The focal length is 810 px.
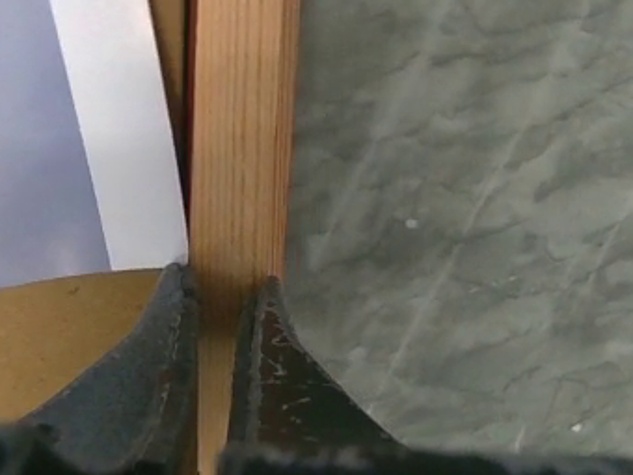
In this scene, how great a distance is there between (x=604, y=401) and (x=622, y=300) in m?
0.028

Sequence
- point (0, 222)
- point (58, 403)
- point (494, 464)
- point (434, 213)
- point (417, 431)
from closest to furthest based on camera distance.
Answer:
1. point (494, 464)
2. point (58, 403)
3. point (0, 222)
4. point (434, 213)
5. point (417, 431)

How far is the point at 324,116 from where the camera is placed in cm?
15.9

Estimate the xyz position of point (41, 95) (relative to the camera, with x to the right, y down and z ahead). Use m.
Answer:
(-0.049, -0.025, 0.139)

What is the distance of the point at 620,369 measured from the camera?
20.5 cm

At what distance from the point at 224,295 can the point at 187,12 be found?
2.01 inches

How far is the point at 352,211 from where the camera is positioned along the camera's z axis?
0.554 feet

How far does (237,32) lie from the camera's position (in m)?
0.128

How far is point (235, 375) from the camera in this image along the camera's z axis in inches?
3.76

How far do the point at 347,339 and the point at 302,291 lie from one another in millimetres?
17

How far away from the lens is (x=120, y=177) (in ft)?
0.487

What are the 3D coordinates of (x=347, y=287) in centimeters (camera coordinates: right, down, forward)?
(0.6, 1.1, 17.5)

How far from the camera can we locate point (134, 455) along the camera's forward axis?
7.0cm

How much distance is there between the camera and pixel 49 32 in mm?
135

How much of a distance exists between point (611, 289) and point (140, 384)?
136mm

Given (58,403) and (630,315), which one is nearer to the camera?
(58,403)

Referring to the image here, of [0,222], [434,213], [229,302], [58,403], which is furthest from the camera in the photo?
[434,213]

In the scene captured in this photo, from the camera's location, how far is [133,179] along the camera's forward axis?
149 millimetres

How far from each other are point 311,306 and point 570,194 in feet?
0.205

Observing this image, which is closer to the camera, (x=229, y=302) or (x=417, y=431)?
(x=229, y=302)

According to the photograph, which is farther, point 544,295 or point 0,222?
point 544,295

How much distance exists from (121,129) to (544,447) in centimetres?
13.3

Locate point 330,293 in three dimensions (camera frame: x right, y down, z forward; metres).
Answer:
(0.003, 0.012, 0.175)
